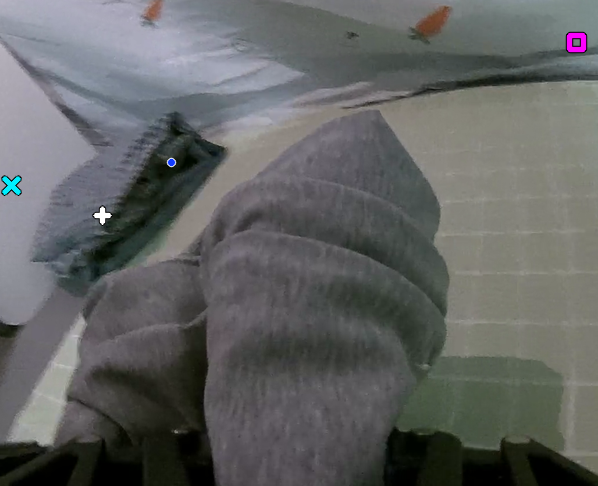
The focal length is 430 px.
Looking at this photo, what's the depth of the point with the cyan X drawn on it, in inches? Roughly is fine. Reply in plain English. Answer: The depth of the point with the cyan X drawn on it is 25 inches.
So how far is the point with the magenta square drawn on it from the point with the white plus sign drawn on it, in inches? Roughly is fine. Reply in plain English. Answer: The direct distance between the point with the magenta square drawn on it and the point with the white plus sign drawn on it works out to 25 inches.
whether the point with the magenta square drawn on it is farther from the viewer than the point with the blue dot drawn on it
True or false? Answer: False.
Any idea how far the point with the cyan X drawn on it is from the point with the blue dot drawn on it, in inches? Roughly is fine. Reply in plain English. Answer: A string stretched from the point with the cyan X drawn on it to the point with the blue dot drawn on it would measure 12 inches.
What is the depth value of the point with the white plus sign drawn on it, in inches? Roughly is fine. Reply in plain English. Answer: The camera's distance to the point with the white plus sign drawn on it comes out to 20 inches.
